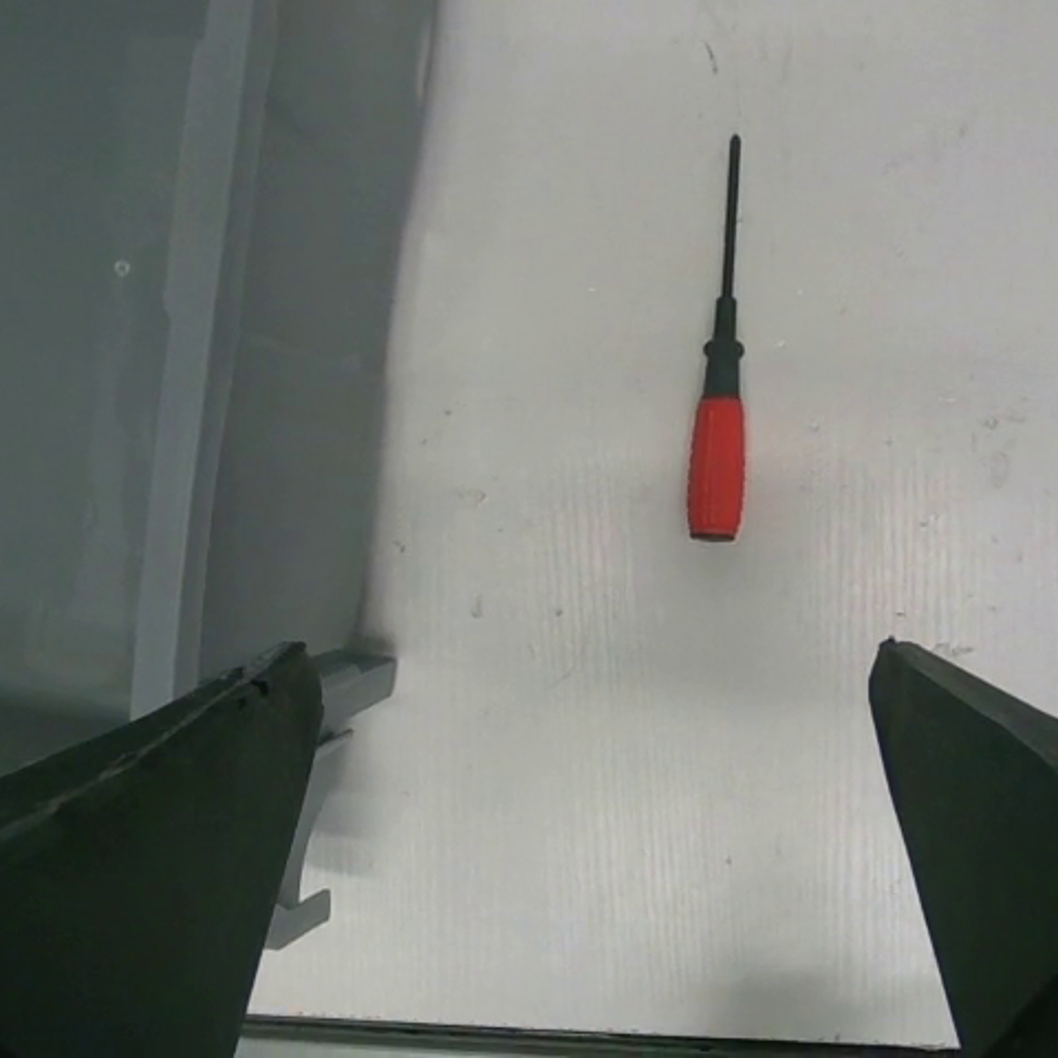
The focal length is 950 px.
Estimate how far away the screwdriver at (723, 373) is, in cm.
39.3
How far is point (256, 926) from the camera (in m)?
0.122
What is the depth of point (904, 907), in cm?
39.7
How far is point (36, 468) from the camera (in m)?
0.440
